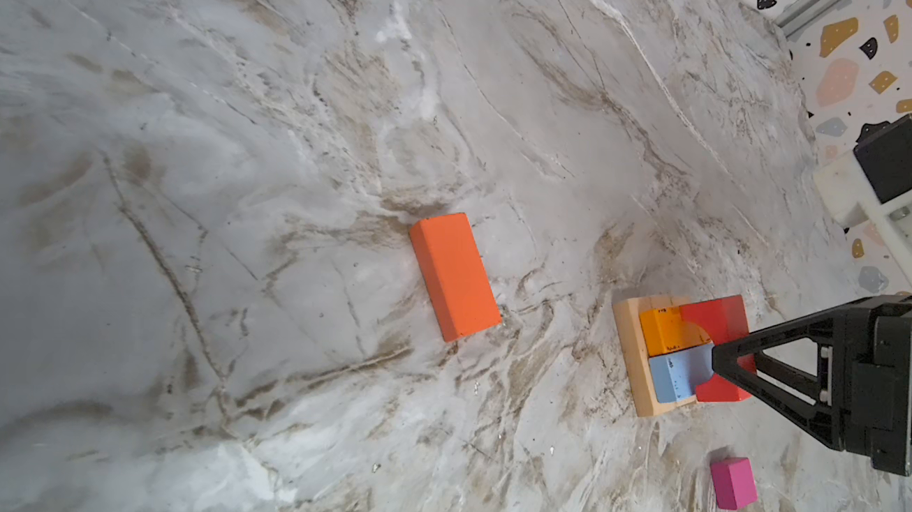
Which side border of the image, left or right, has less space between it and the red block located at (x=721, y=314)?
Options: left | right
Answer: right
If the picture were rotated 90 degrees to the right, would the red block located at (x=721, y=314) sit below or above the orange block located at (x=441, y=236)?
Options: below | above
Answer: below
